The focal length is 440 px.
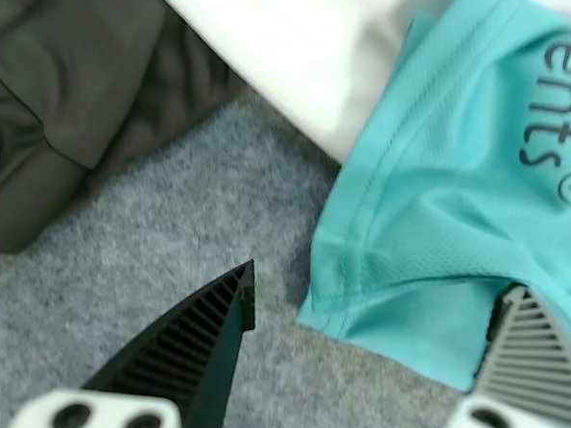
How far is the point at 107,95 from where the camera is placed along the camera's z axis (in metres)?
0.162

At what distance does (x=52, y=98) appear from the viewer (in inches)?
6.41

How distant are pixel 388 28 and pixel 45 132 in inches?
5.33

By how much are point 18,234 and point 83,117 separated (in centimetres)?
5.4

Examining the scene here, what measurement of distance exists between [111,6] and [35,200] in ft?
0.260

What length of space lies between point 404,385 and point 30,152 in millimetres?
174

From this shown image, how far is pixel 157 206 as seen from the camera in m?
0.174

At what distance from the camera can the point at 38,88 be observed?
163 millimetres

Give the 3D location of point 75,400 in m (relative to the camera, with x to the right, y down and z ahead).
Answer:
(-0.035, 0.031, 0.072)

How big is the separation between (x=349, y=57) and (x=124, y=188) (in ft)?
0.336

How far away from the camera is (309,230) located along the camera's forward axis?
0.576 ft

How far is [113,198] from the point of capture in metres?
0.174

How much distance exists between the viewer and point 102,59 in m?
0.161

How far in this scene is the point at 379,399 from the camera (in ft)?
0.593

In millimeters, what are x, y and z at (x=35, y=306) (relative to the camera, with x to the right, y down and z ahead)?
(-103, 38, 178)

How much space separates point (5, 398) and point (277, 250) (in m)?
0.131

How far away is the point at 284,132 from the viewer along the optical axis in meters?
0.173

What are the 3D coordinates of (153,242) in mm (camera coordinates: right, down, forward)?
(-54, 11, 175)
